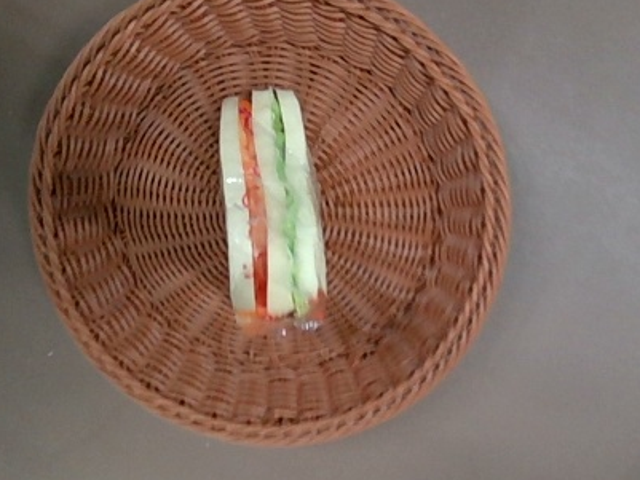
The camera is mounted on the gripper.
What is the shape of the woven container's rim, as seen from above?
Round
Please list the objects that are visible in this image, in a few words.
A wrapped sandwich, a wicker basket
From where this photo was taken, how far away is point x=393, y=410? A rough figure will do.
~392 mm
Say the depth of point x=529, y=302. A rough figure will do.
~431 mm
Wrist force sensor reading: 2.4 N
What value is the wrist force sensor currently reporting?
The wrist force sensor is reporting 2.4 N.
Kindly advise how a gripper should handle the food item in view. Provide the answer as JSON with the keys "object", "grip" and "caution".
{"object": "wrapped sandwich", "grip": "close gently across the narrow width, from both sides", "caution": "use low force to avoid crushing the soft bread or tearing the clear wrapping"}
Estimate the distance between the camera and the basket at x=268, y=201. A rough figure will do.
~338 mm
